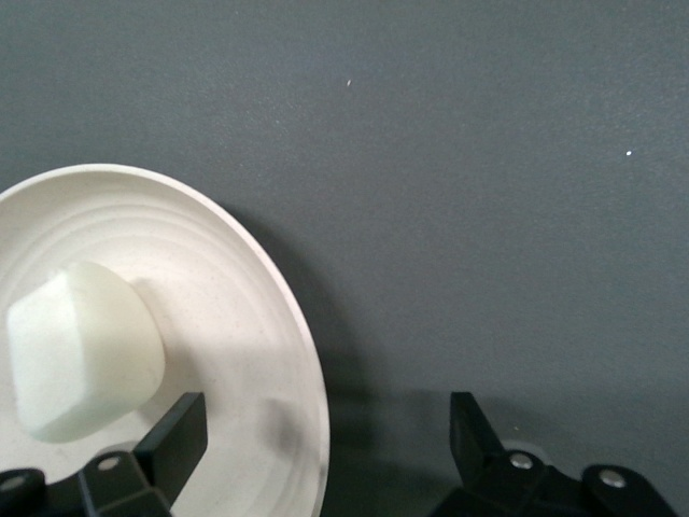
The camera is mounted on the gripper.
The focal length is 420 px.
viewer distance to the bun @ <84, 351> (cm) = 14
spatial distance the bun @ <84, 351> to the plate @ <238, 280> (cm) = 6
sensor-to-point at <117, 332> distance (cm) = 15
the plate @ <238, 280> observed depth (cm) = 17
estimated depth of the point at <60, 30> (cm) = 20
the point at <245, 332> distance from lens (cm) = 17
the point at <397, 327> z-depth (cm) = 17
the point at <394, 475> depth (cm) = 17
